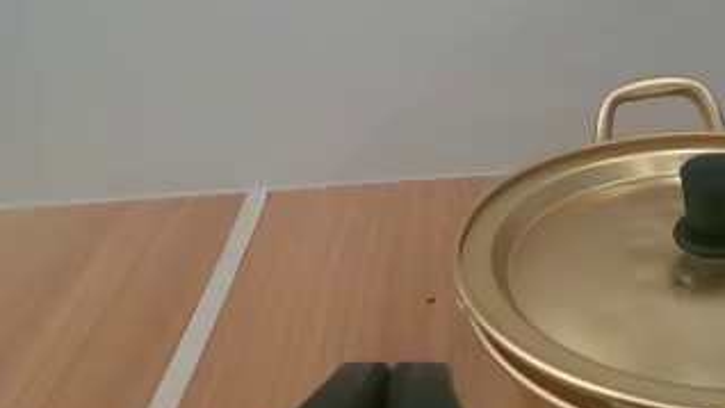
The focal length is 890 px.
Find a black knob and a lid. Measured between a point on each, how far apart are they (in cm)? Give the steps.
Black knob: at (717, 226), depth ≈ 27.5 cm
Lid: at (707, 272), depth ≈ 27.1 cm
Offset in the image plane ≈ 1.4 cm
Depth offset = 27.5 - 27.1 = 0.4 cm
Straight-line distance = sqrt(offset in the image plane^2 + depth offset^2) = sqrt(1.4^2 + 0.4^2) = 1.5 cm
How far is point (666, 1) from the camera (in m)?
0.458
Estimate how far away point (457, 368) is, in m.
0.358
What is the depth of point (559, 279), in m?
0.284
